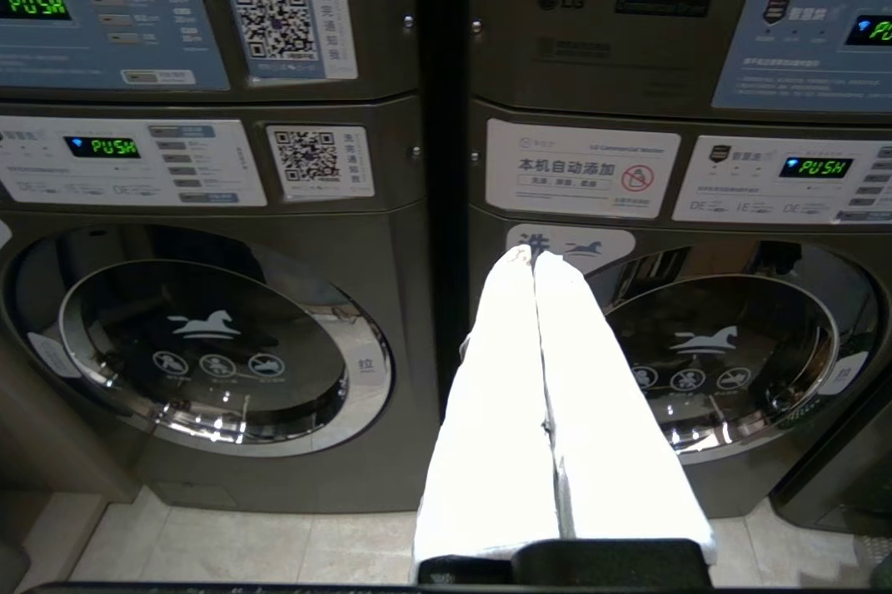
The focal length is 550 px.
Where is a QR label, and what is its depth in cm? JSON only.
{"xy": [321, 152], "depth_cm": 56.9}
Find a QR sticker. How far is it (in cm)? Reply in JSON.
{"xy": [287, 40], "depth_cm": 48.5}
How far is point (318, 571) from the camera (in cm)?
115.3
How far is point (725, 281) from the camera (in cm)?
70.9
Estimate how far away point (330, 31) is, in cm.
47.9
